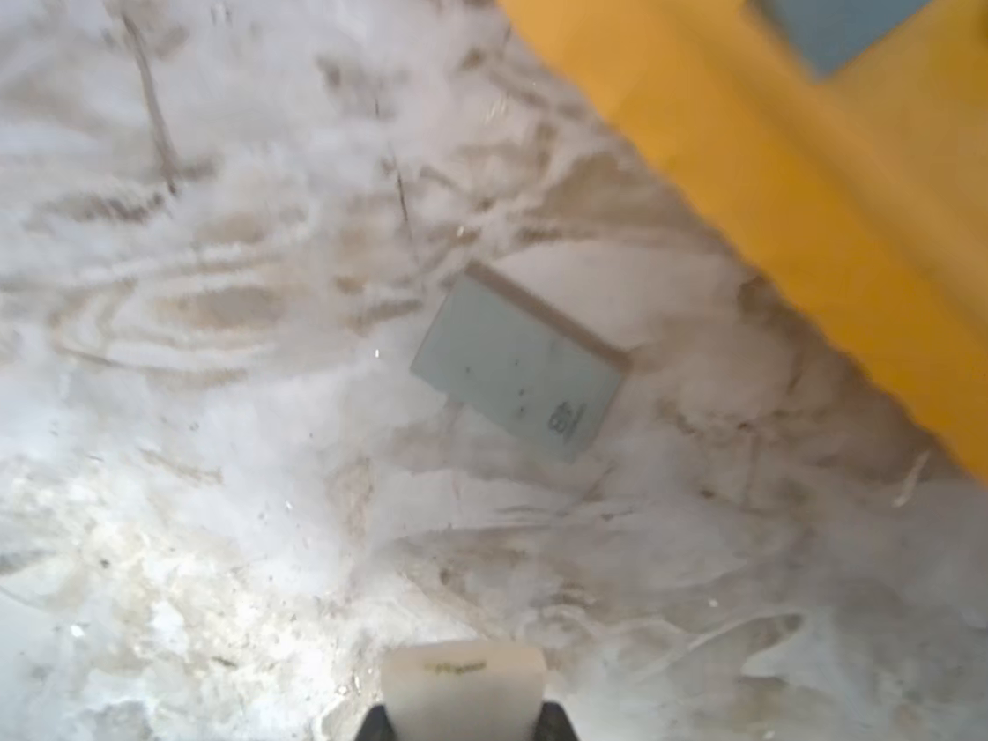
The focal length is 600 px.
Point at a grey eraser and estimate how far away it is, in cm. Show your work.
Location: (505, 355)
Opposite edges: (437, 313), (605, 412)
Size in pixels = sqrt((605 - 437)^2 + (412 - 313)^2) = 195 px
Physical size ≈ 4.4 cm
Depth = focal length * physical size / size in pixels = 600 * 4.4 / 195 = 13.5 cm
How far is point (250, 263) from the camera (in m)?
0.136
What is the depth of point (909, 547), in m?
0.164
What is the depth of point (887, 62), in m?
0.147
